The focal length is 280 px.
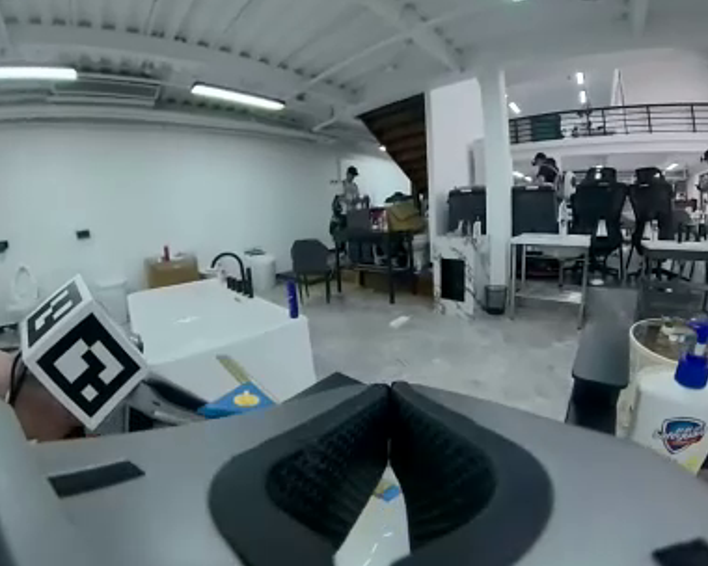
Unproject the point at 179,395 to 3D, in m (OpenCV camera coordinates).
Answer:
(-0.199, 0.131, 0.297)

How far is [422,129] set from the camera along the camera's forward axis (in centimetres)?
420.4

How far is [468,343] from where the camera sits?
2.406m

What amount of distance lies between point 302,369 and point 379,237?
108.37 inches

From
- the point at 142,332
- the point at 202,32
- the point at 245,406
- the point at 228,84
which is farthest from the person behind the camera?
the point at 228,84

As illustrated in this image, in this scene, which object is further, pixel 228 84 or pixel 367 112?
pixel 367 112

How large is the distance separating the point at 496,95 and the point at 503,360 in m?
2.818

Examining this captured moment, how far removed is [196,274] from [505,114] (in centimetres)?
443.8

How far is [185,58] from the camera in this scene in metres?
2.306

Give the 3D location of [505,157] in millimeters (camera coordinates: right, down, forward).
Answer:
(1697, -1392, 2683)

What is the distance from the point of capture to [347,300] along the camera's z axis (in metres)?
3.932

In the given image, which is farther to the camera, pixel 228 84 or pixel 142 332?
pixel 228 84

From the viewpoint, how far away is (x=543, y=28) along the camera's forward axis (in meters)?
1.855

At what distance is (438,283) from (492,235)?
0.848 m

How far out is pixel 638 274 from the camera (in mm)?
2396

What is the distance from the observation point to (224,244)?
15.549 feet

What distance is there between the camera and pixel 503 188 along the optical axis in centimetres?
275.6

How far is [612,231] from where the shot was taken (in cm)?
217.7

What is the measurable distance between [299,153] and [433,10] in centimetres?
388.4

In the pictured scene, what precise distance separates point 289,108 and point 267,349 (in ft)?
14.295

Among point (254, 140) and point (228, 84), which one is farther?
point (254, 140)

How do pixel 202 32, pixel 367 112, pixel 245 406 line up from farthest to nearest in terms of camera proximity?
pixel 367 112 > pixel 202 32 > pixel 245 406

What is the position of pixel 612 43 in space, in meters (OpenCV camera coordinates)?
(2.591, -2.375, 1.527)
